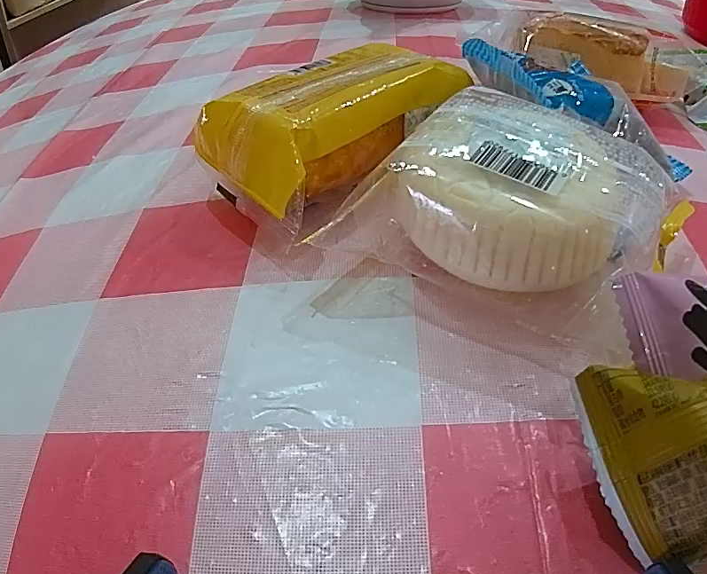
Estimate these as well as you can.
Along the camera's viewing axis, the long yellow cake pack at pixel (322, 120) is 17.6 centimetres out.
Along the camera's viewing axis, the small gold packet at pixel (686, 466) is 8.5 centimetres out.
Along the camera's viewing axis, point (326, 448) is 12.8 centimetres out.
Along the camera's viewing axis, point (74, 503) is 12.1 centimetres out.
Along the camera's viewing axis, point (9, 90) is 43.8 centimetres out.
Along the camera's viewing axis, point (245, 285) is 17.6 centimetres out.
